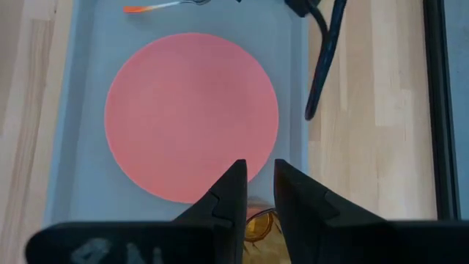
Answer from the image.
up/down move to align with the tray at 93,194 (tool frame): 14.2 cm down.
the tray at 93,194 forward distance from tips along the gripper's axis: 18.2 cm.
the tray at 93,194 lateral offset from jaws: 20.9 cm to the left.
